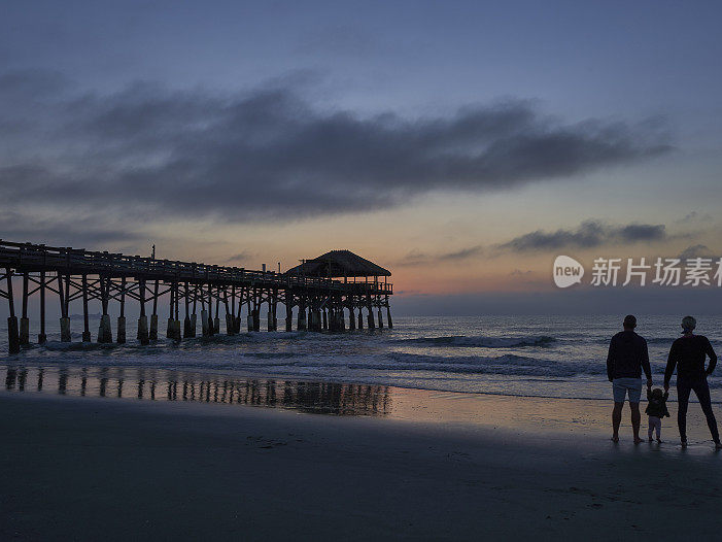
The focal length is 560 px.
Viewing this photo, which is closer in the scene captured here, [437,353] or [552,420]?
[552,420]

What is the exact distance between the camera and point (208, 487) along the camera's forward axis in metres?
4.86

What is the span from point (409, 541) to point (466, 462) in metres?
2.61

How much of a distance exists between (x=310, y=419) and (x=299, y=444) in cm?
205

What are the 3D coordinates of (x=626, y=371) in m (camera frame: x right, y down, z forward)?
(3.57, 1.35, 7.48)

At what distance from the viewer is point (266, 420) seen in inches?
344

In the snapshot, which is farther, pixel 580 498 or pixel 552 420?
pixel 552 420

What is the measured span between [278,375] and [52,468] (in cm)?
1219

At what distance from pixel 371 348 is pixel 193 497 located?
87.7 ft

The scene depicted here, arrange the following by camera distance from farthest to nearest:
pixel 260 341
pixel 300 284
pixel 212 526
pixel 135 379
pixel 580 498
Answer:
1. pixel 300 284
2. pixel 260 341
3. pixel 135 379
4. pixel 580 498
5. pixel 212 526

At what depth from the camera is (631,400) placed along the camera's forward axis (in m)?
7.49

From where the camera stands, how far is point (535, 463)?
6.26 m

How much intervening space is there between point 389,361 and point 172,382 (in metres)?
10.1

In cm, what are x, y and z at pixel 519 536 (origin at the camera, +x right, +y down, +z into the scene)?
(112, 187, 393)

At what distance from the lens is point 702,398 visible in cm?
722

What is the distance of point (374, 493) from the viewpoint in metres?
4.87

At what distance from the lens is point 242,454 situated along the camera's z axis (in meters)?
6.20

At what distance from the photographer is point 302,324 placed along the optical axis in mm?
52559

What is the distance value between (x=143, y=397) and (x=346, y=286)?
44259 mm

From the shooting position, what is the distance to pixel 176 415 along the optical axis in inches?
360

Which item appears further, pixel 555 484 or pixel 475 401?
pixel 475 401

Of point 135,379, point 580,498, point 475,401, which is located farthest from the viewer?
point 135,379

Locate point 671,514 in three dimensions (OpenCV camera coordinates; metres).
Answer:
(2.52, 1.98, 4.53)
